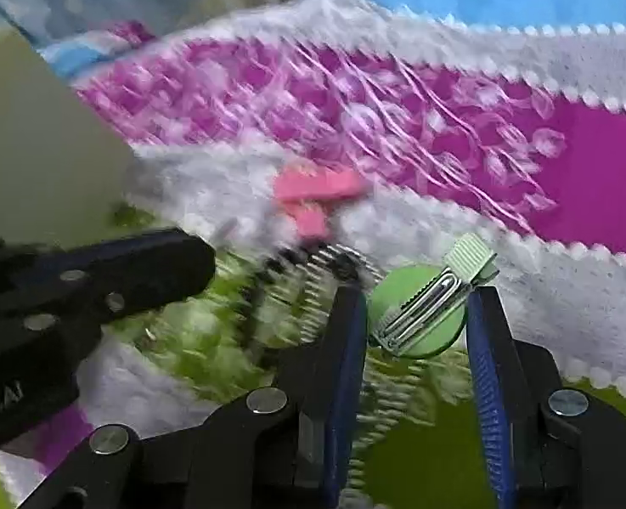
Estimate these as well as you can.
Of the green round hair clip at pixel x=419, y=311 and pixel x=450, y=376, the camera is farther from pixel x=450, y=376.
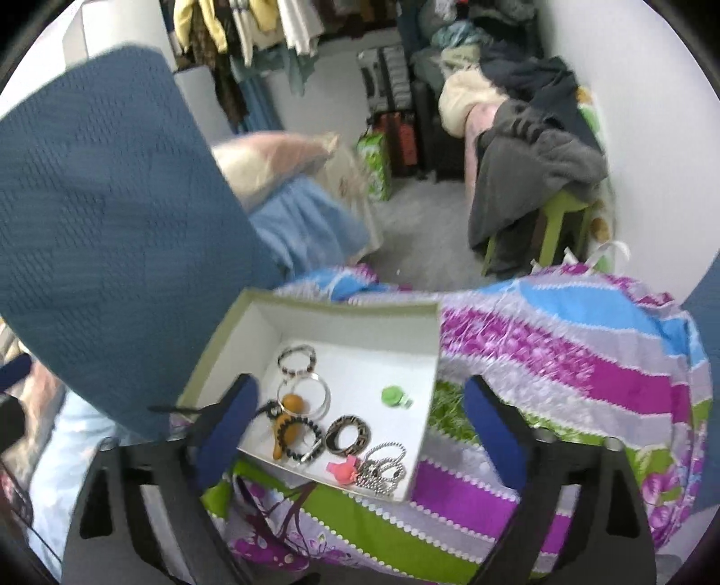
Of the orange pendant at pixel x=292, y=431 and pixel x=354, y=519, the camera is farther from the orange pendant at pixel x=292, y=431.
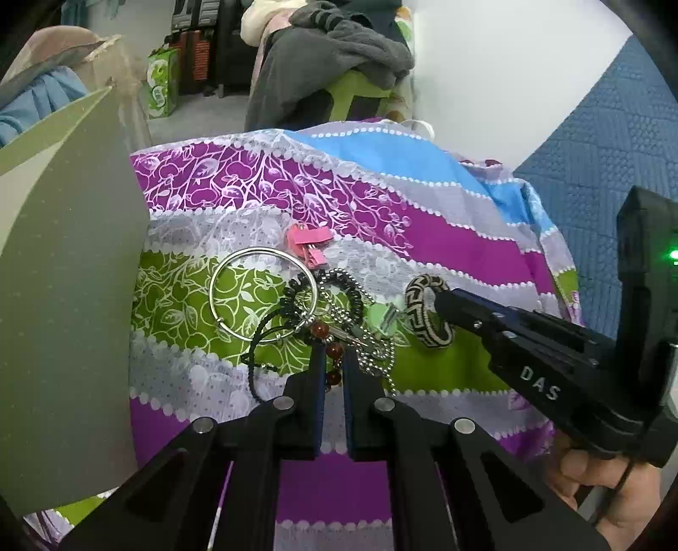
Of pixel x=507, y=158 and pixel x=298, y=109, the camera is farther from pixel x=298, y=109.
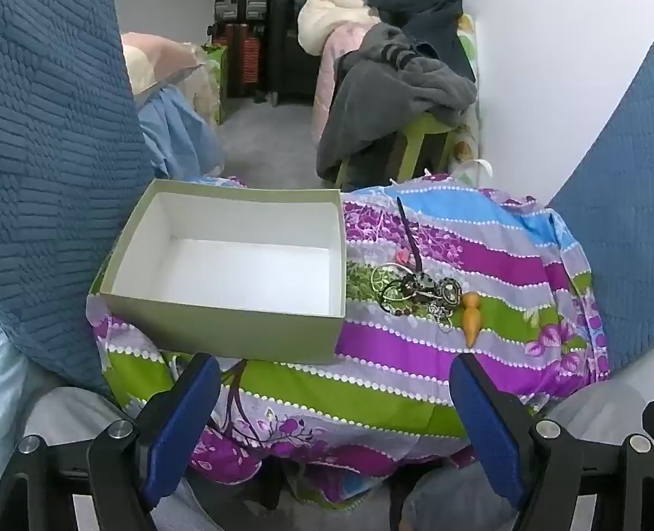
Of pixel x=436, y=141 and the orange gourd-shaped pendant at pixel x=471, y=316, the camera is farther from pixel x=436, y=141.
